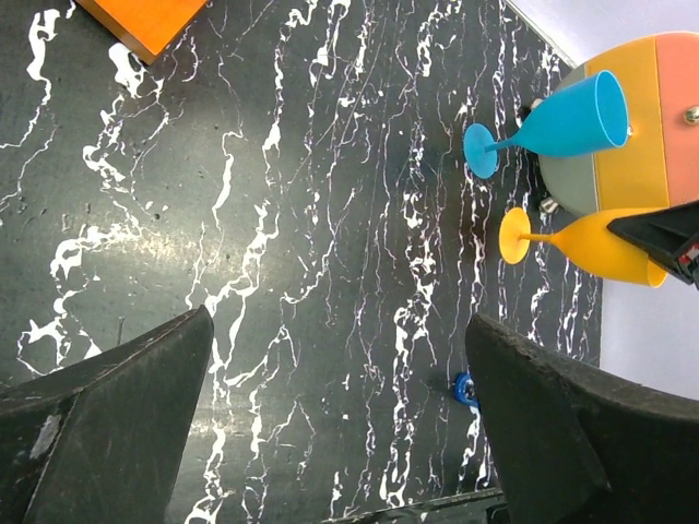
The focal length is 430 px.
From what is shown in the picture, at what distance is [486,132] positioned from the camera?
1.934 ft

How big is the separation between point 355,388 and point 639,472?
384mm

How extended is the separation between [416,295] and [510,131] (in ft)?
1.041

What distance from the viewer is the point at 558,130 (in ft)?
1.525

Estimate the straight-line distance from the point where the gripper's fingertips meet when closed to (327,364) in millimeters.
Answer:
274

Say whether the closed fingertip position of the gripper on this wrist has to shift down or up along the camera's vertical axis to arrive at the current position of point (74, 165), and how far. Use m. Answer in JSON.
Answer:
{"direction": "up", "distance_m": 0.087}

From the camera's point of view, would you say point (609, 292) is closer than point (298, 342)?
No

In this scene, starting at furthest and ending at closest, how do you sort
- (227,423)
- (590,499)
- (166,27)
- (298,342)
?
(298,342) → (227,423) → (166,27) → (590,499)

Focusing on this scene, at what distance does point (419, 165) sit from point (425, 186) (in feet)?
0.083

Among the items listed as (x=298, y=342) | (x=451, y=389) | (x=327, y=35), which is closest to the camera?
(x=298, y=342)

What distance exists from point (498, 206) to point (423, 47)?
0.772 ft

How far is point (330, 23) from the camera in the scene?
434 mm

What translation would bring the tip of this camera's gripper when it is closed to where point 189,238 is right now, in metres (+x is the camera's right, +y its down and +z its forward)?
(-0.118, -0.040, 0.188)

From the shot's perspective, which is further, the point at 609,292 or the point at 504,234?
the point at 609,292

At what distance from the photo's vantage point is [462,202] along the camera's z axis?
0.552m

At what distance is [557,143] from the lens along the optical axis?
475 millimetres

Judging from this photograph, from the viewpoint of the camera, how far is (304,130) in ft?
1.338

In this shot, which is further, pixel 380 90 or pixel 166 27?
pixel 380 90

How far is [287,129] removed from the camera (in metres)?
0.398

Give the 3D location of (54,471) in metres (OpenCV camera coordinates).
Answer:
(-0.047, 0.034, 0.069)

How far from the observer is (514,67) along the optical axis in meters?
0.648

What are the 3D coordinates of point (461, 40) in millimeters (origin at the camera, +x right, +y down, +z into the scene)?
(161, -300, 568)

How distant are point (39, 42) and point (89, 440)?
1.031 feet

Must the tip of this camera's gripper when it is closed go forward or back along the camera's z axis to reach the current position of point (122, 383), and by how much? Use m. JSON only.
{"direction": "back", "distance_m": 0.059}

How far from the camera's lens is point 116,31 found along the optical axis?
0.302 meters

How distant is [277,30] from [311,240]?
0.199 meters

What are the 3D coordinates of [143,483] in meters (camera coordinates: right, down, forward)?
(-0.047, 0.051, 0.100)
